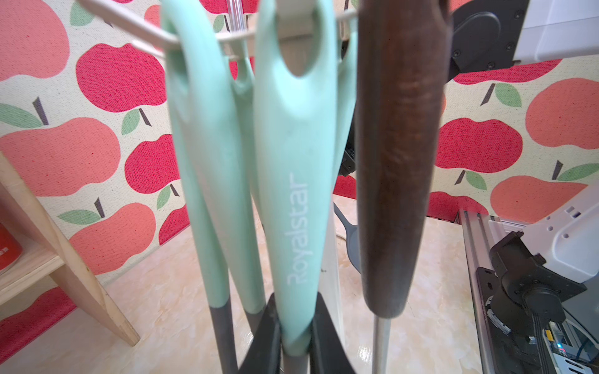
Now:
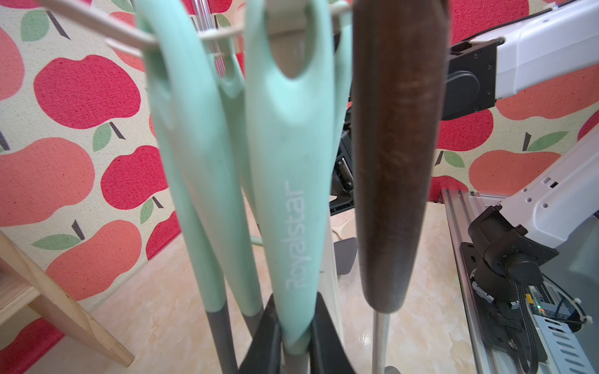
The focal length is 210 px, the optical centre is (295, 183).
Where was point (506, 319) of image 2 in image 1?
[523, 354]
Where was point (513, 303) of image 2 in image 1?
[531, 337]
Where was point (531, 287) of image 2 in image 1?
[551, 323]
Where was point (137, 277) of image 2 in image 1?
[148, 261]
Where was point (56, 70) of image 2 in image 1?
[97, 55]
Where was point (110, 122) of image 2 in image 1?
[140, 108]
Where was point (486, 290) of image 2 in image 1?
[502, 319]
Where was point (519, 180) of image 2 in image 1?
[545, 209]
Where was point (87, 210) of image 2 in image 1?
[109, 190]
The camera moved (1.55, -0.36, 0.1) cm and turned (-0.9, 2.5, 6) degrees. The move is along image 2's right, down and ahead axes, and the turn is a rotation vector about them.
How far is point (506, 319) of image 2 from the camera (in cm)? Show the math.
Match in image 1: (523, 354)
Lens distortion: small, but non-square pixels can throw off triangulation
Depth ≈ 32.6 cm
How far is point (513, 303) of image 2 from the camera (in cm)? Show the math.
Match in image 1: (531, 337)
Lens distortion: small, but non-square pixels can throw off triangulation
Depth ≈ 33.5 cm
